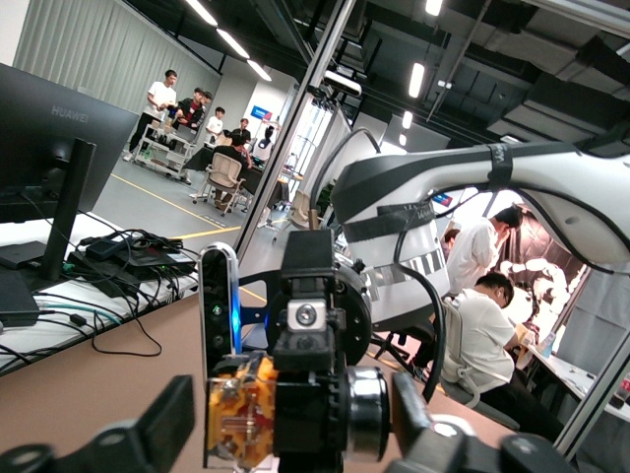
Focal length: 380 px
<question>Pick the farther one: the surface at (614,370) or the switch @ (239,413).</question>
<answer>The surface at (614,370).</answer>
<question>Please compare the surface at (281,285) and the surface at (14,219) and say which is nearer to the camera.</question>
<answer>The surface at (281,285).</answer>
<question>How big is the depth gap between the surface at (508,371) and the surface at (152,237)? Use centimetres.</question>
<answer>101.2 cm.</answer>
<question>I need to know if the surface at (216,399) is closer than 10 cm to the camera.</question>
<answer>No.</answer>
<question>What's the distance from my viewpoint to the surface at (26,346)? Use centimetres.</question>
<answer>65.8 cm.</answer>
<question>The surface at (508,371) is how far from the switch @ (239,413)? Use centimetres.</question>
<answer>248.5 cm.</answer>
<question>I'd like to know the distance between the surface at (14,219) and the surface at (281,285). Use centimetres.</question>
<answer>91.2 cm.</answer>
